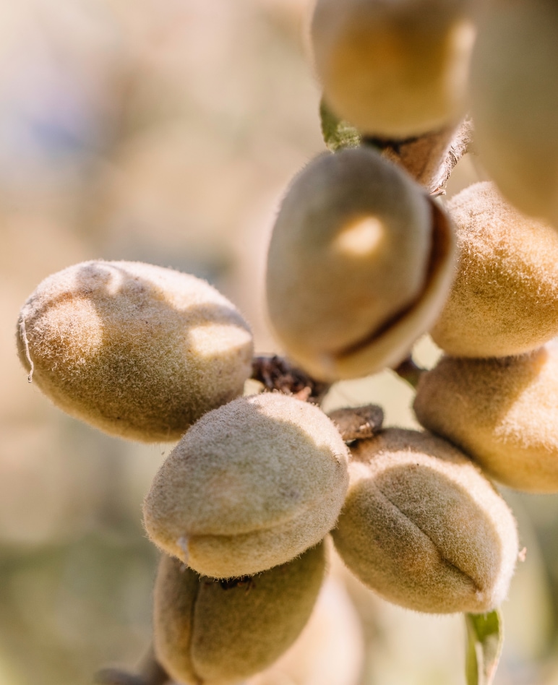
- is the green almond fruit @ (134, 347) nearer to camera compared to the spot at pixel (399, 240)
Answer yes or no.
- no
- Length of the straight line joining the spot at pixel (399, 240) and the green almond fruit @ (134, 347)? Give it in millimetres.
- 58 millimetres
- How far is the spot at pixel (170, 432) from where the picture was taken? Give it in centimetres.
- 19.0 centimetres
